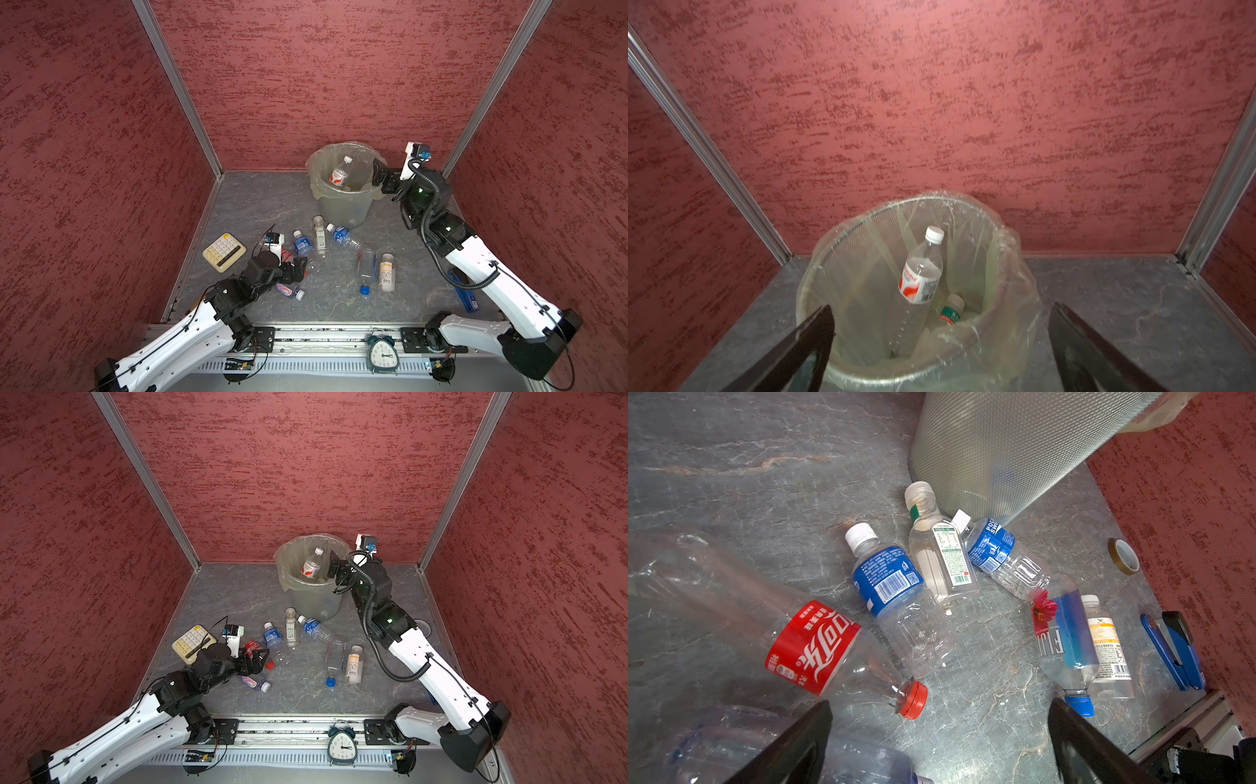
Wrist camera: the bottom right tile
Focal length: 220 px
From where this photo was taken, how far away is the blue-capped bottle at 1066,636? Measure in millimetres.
291
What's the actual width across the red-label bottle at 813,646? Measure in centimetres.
4.8
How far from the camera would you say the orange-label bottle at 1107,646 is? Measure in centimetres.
32.3
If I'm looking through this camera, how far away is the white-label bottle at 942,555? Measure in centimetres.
25.0
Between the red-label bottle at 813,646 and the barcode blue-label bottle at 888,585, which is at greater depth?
barcode blue-label bottle
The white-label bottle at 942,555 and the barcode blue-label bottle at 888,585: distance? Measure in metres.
0.073
